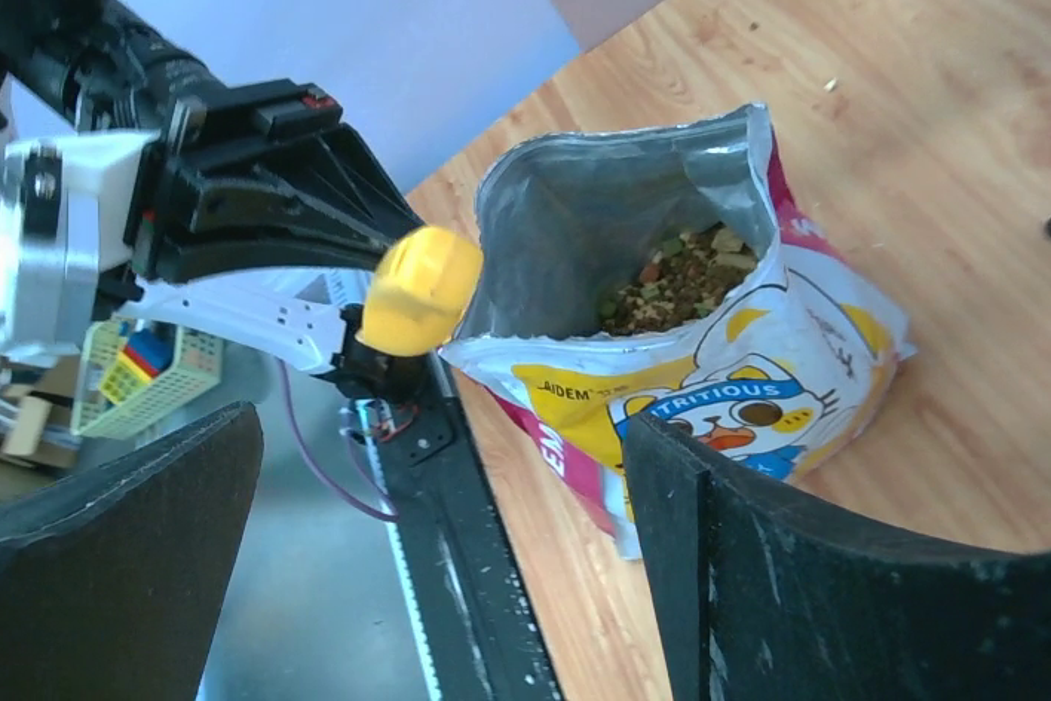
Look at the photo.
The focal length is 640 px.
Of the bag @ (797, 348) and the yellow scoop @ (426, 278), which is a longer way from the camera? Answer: The bag
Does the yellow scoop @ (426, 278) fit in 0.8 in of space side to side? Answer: Nope
